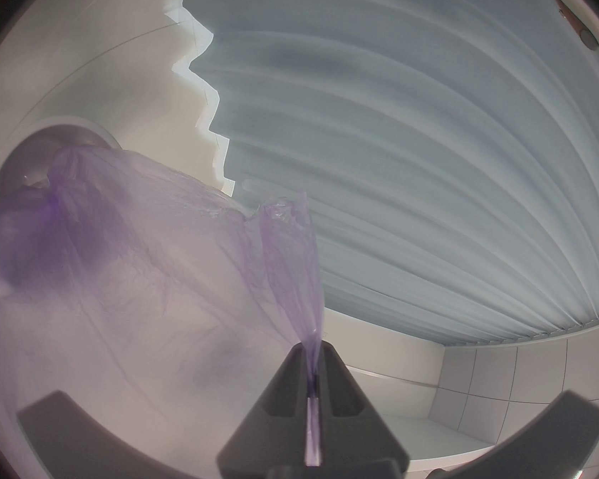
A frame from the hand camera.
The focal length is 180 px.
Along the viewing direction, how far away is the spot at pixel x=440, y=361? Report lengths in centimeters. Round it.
184 centimeters
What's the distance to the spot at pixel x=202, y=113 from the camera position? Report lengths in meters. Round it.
0.50 meters
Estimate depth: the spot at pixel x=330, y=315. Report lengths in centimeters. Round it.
212 centimeters
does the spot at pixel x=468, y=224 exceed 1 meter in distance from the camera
no
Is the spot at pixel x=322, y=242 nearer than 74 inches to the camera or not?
yes
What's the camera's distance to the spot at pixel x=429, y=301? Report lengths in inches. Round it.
41 inches
